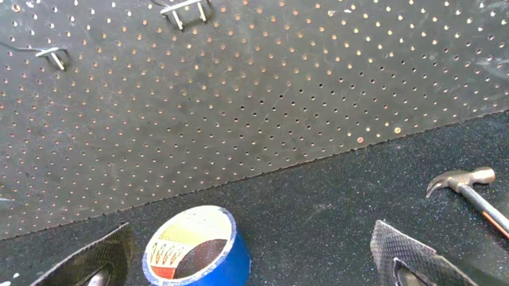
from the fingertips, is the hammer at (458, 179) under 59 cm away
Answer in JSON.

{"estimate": true}

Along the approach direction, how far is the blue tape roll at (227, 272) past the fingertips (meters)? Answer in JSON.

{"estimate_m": 0.068}

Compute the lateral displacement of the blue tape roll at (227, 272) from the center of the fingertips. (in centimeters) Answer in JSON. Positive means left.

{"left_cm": 2.4}

